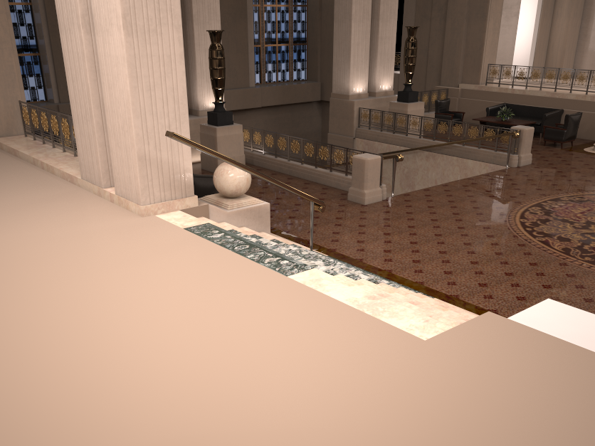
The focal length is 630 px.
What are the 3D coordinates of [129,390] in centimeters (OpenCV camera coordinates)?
(-104, 102, 376)

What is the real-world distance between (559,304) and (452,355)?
1668 mm

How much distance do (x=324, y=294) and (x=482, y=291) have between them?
3.20 metres

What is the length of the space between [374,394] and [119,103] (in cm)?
478

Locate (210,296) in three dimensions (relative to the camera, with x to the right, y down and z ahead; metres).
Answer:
(-0.72, 0.60, 5.13)

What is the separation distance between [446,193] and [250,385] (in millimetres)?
8954

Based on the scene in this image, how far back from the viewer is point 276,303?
5.00 m

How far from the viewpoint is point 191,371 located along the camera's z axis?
13.0 ft

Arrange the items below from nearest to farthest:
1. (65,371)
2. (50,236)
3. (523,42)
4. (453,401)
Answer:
(453,401)
(65,371)
(50,236)
(523,42)

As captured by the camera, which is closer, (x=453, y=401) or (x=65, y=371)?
(x=453, y=401)

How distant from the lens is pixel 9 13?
11309 millimetres

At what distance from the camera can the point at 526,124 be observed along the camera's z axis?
56.5 ft

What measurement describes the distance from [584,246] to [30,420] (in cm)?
818

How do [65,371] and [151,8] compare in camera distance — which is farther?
[151,8]

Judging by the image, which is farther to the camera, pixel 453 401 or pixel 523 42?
pixel 523 42

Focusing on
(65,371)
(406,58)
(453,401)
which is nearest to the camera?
(453,401)

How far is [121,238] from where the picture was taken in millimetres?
6544

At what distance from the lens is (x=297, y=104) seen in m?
25.7

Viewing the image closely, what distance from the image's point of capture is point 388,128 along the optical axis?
17664mm

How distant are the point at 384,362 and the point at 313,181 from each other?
9.09 meters

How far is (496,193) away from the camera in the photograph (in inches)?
477

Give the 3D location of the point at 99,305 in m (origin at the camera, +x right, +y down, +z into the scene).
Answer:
(-1.58, 0.66, 4.96)

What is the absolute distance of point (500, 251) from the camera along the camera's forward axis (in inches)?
355
